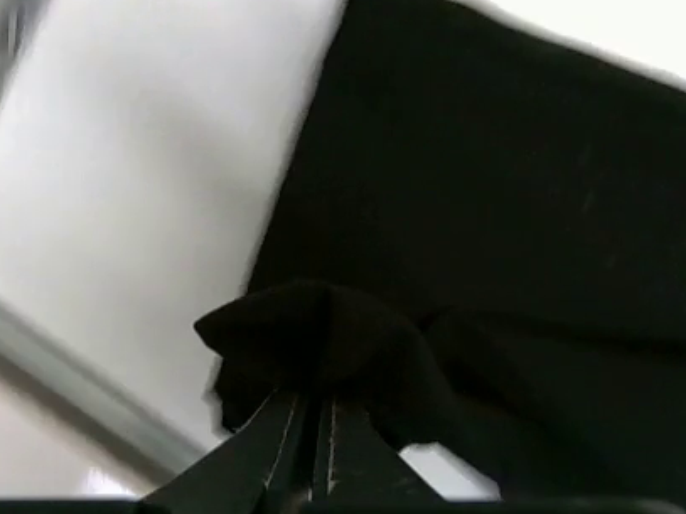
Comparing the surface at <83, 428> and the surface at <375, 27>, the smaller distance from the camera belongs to the surface at <375, 27>.
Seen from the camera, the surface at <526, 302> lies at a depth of 7.0 in.
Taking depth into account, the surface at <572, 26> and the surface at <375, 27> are 1.8 in apart.
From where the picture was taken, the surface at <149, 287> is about 7.9 in away.
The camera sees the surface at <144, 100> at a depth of 7.1 in.
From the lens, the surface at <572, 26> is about 6.2 in away.
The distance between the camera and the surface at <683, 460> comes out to 6.9 in.
